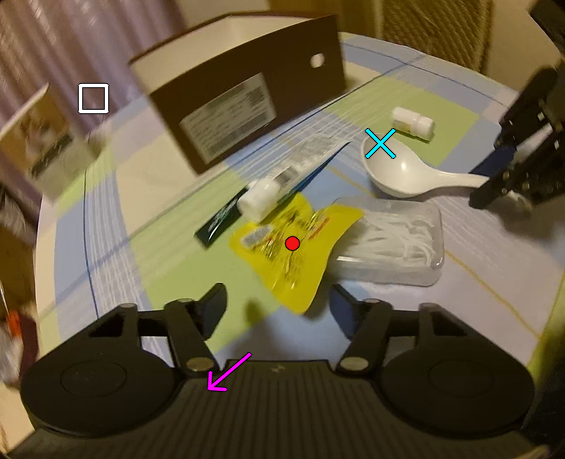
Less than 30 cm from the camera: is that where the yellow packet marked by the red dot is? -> Yes.
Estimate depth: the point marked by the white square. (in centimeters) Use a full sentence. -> The point marked by the white square appears at a camera distance of 101.6 cm.
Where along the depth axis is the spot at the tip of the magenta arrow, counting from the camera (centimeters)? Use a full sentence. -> The spot at the tip of the magenta arrow appears at a camera distance of 5.0 cm.
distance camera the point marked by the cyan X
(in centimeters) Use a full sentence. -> From where the picture was taken, the point marked by the cyan X is about 20.9 cm away.
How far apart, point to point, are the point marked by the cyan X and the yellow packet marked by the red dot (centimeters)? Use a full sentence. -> In the real scene, the point marked by the cyan X and the yellow packet marked by the red dot are separated by 11.9 cm, point to point.
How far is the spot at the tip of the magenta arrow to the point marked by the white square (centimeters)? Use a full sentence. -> The estimated distance from the point marked by the white square to the spot at the tip of the magenta arrow is 152.6 cm.
